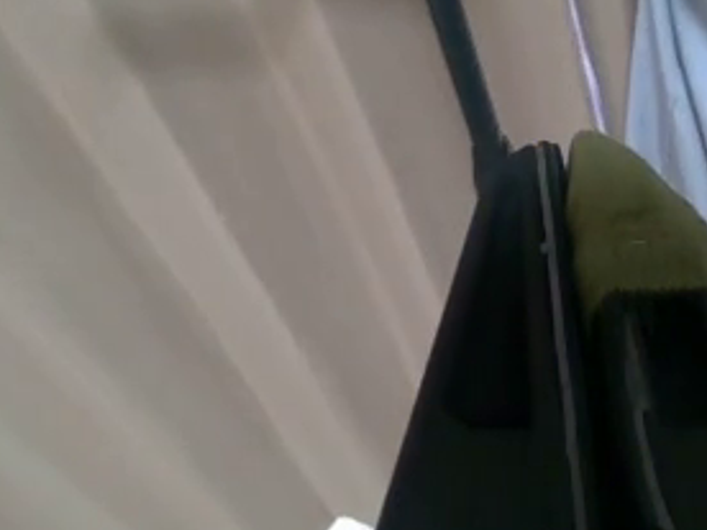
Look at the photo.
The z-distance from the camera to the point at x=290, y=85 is 781 mm.
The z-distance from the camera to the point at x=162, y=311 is 941 mm.
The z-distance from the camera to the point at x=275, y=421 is 1081 mm.
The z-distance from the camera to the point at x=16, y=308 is 918 mm.
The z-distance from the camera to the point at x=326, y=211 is 875 mm.
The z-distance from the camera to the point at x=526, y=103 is 837 mm.
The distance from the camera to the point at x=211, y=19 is 735 mm.
